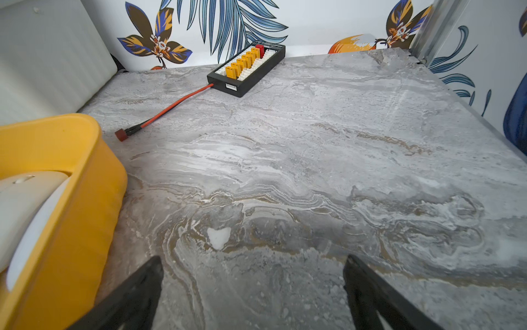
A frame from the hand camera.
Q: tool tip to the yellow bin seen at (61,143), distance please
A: 0.236 m.
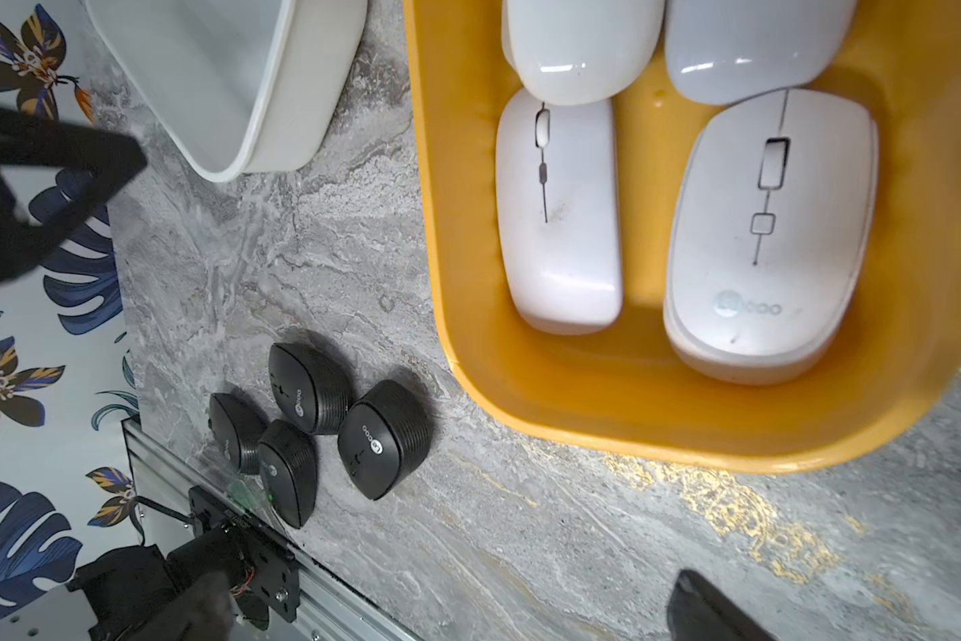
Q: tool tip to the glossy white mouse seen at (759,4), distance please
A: 0.195 m.
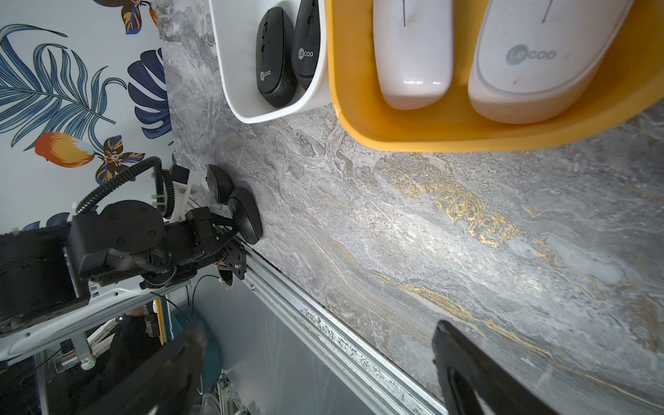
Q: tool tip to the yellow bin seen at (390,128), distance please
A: 0.145 m.
